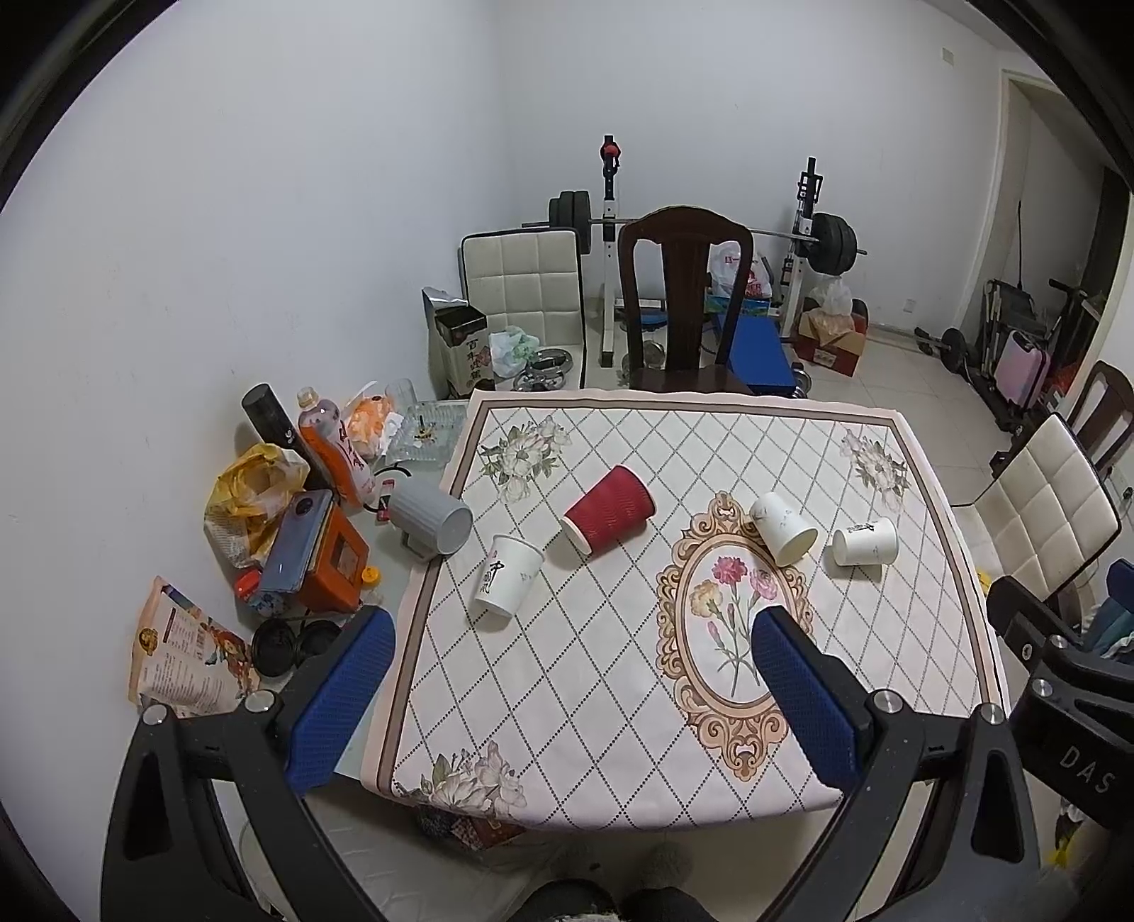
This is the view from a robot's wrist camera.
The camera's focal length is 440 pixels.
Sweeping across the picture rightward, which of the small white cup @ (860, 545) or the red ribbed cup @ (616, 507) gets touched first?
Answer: the red ribbed cup
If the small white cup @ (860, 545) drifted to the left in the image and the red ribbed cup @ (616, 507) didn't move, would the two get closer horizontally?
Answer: yes
